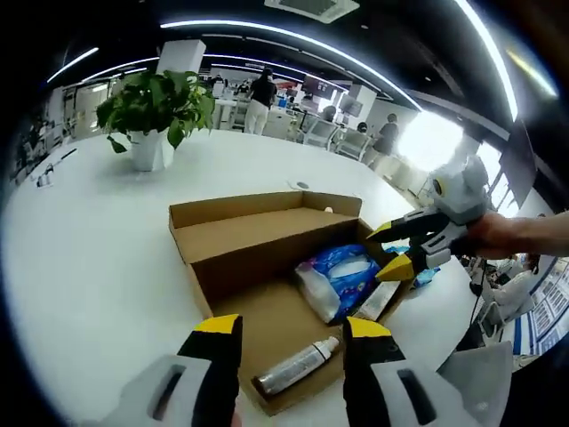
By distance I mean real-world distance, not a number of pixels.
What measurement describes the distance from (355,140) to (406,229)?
3026mm

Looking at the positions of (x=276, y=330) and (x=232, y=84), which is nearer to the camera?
(x=276, y=330)

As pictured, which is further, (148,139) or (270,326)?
(148,139)

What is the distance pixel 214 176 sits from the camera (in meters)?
0.467

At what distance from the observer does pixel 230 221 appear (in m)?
0.308

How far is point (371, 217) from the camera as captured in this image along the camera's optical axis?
56.6 cm

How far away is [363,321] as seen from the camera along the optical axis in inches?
3.72

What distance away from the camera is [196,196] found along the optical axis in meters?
0.382

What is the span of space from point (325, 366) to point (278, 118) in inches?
120.29

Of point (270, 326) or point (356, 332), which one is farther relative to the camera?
point (270, 326)

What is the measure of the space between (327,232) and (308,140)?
2627 millimetres

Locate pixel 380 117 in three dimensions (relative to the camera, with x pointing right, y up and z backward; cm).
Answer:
(252.5, 329.1, -428.2)

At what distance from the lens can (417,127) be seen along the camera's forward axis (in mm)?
3525

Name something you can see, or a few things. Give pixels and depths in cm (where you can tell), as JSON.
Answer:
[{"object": "white table", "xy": [79, 259]}, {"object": "silver tube", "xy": [296, 363], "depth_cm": 16.6}]

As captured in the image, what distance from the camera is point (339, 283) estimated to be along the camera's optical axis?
0.804ft

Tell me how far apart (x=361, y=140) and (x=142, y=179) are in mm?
3084

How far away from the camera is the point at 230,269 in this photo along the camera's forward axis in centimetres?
20.3

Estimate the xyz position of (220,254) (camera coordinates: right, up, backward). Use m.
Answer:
(-0.073, -0.024, -0.180)
